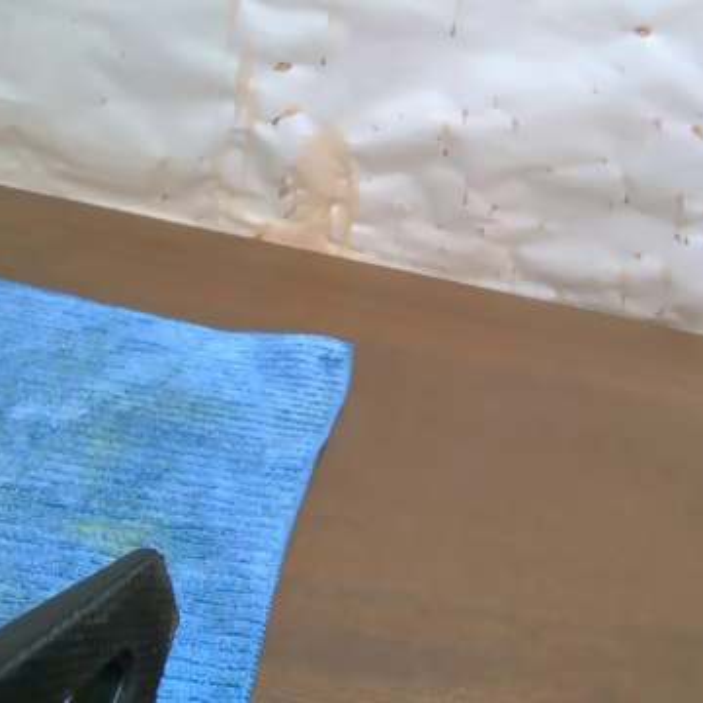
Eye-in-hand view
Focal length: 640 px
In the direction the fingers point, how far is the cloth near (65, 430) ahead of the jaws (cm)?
Approximately 19.7 cm.
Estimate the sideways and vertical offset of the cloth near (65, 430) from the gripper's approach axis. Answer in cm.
Move 21.3 cm left and 11.2 cm down.
